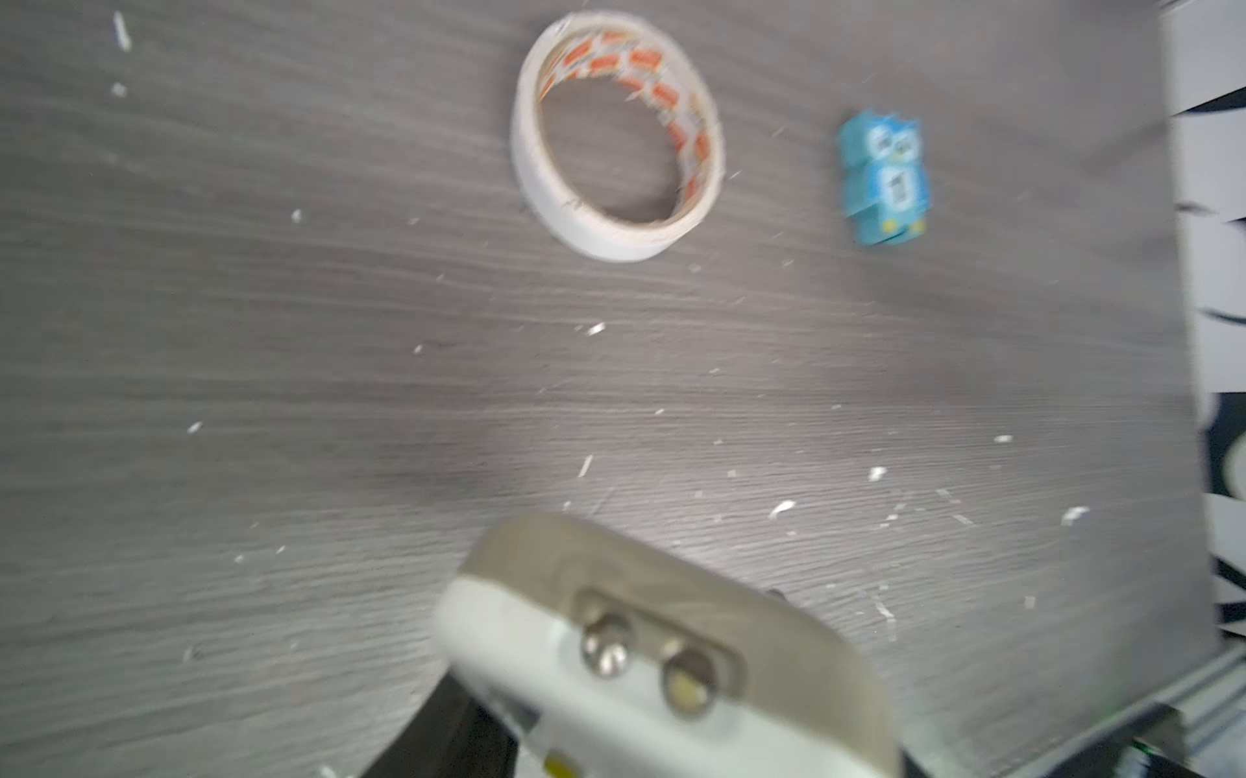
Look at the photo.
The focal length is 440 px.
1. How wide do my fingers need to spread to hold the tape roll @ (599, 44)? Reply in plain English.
The breadth of the tape roll @ (599, 44) is about 95 mm.
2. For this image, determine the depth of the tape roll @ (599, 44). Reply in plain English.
The tape roll @ (599, 44) appears at a camera distance of 186 mm.
